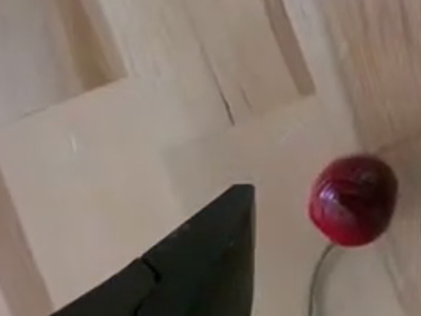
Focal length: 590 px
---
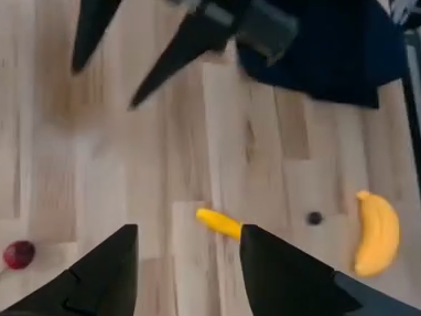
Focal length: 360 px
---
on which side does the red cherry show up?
left
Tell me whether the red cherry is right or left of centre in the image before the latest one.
right
